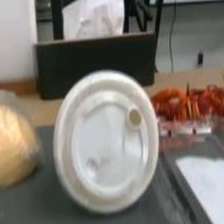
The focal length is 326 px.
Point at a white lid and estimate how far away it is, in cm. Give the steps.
Pixel: (105, 141)
Opposite edges: (53, 142), (158, 142)
Size in the image = 158 - 53 = 105 px
Real size ≈ 8.6 cm
Depth = focal length × real size / size in the image = 326 × 8.6 / 105 = 26.7 cm
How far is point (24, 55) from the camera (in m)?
0.64
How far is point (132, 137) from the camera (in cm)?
26.2
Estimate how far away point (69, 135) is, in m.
0.26
